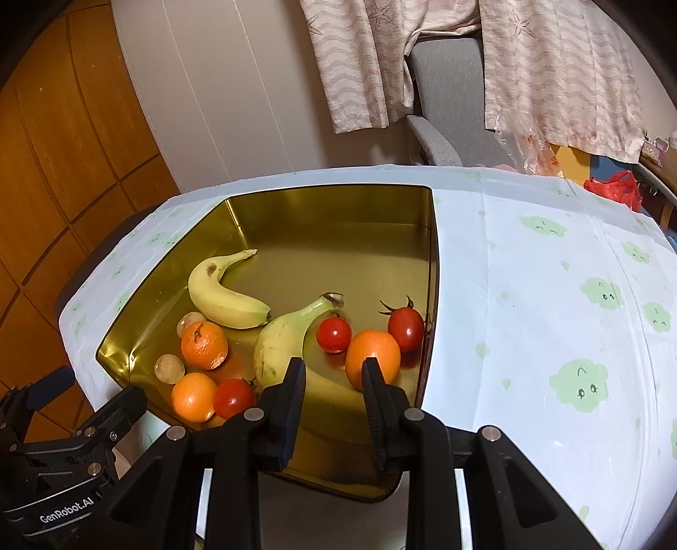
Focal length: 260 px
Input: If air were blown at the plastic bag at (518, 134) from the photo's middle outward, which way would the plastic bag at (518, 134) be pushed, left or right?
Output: right
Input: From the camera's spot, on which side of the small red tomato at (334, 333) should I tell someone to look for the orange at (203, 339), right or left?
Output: left
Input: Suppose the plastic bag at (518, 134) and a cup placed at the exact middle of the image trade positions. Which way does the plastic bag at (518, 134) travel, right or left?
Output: left
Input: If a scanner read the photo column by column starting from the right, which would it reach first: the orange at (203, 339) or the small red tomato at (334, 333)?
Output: the small red tomato
